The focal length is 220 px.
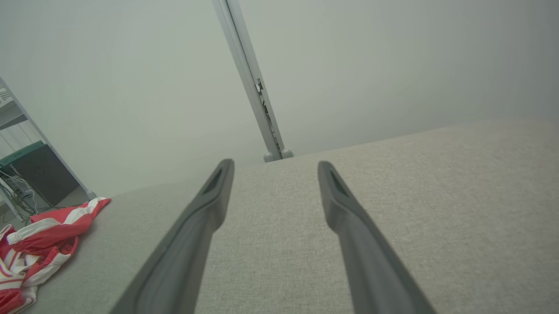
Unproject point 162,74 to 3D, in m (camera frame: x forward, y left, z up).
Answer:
(0.715, 0.394, 0.275)

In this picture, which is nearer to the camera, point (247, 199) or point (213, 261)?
point (213, 261)

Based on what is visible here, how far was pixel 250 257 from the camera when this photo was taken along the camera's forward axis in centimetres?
25.3

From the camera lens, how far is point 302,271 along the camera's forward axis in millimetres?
220

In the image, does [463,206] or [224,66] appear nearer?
[463,206]

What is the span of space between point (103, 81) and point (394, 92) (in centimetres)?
99.4

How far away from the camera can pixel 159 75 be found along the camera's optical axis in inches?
28.33

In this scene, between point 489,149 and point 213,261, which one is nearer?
point 213,261

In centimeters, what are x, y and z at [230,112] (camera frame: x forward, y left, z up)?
(75.2, 16.8, 15.0)

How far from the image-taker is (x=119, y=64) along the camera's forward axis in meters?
0.719

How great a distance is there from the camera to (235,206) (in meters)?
0.353

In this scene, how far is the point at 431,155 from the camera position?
1.083 ft

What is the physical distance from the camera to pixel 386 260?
60 mm

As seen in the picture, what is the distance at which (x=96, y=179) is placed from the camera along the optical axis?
1031 millimetres

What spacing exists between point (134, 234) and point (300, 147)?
55.8 cm

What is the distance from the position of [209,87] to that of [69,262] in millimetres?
567

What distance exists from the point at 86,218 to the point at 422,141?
69.2 centimetres
